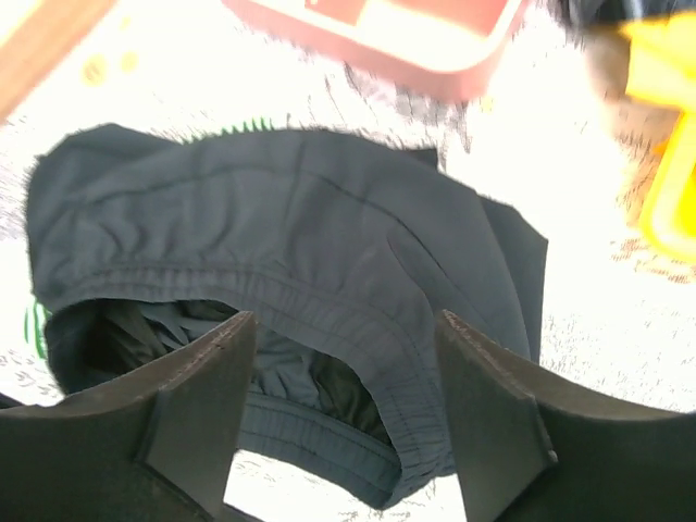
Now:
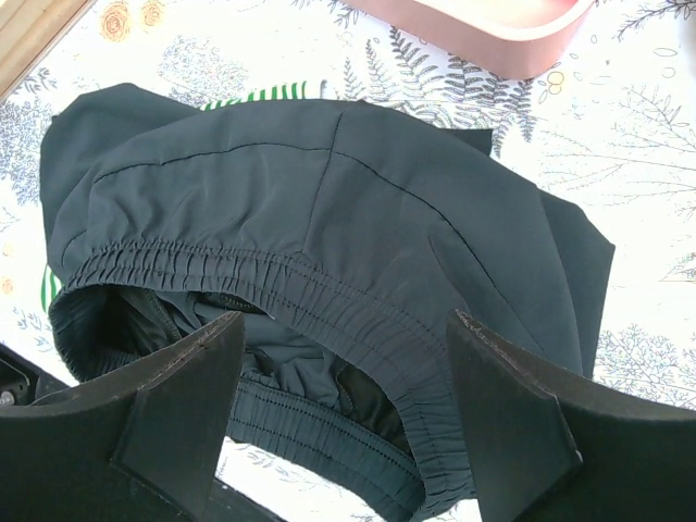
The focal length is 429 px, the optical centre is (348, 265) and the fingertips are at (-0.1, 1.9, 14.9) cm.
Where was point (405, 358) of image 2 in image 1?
[373, 344]
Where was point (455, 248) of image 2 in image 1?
[411, 247]
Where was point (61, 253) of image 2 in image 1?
[47, 281]
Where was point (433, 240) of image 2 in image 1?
[392, 242]
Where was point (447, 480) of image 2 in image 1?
[420, 453]
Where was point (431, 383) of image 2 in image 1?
[398, 366]
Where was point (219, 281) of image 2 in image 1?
[203, 290]
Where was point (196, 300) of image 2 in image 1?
[181, 315]
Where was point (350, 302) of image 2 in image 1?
[323, 302]
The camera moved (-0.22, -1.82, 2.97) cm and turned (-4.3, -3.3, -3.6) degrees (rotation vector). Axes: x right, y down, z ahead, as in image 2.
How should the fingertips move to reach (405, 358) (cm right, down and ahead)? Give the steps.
Same point in image 1: (373, 344)
Lens distortion: small
Without the rotation = (373, 344) rotated by (4.3, 3.3, 3.6) degrees = (393, 314)
Shift in y = 314 − 358 = -44 px
Pixels from centre = 314 − 265 = 49 px
Depth = (focal length × move down − pixels from centre × move ahead) / shift = (429 × (-1.82) − 49 × 2.97) / (-44) = (-780.78 − 145.53) / (-44) = -926.31 / (-44) = 21.1 cm
Right of the camera = (x − centre x) × depth / focal length = (405 − 348) × 21.1 / 429 = 2.8 cm
Down from the camera = (y − centre y) × depth / focal length = (358 − 265) × 21.1 / 429 = 4.6 cm
Offset = (right, down, depth) − fingertips = (2.8, 4.6, 21.1) − (-0.1, 1.9, 14.9) = (2.9, 2.7, 6.2) cm
Between the fingers? no
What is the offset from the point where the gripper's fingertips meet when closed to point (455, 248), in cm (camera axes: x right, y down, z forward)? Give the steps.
Same point in image 1: (411, 247)
Lens distortion: small
Without the rotation = (411, 247) rotated by (4.3, 3.3, 3.6) degrees = (439, 219)
Shift in y = 219 − 248 = -29 px
Pixels from centre = 219 − 265 = -46 px
Depth = (focal length × move down − pixels from centre × move ahead) / shift = (429 × (-1.82) − (-46) × 2.97) / (-29) = (-780.78 − (-136.62)) / (-29) = -644.16 / (-29) = 22.2 cm
Right of the camera = (x − centre x) × depth / focal length = (455 − 348) × 22.2 / 429 = 5.5 cm
Down from the camera = (y − centre y) × depth / focal length = (248 − 265) × 22.2 / 429 = -0.9 cm
Offset = (right, down, depth) − fingertips = (5.5, -0.9, 22.2) − (-0.1, 1.9, 14.9) = (5.6, -2.8, 7.3) cm
Between the fingers? no
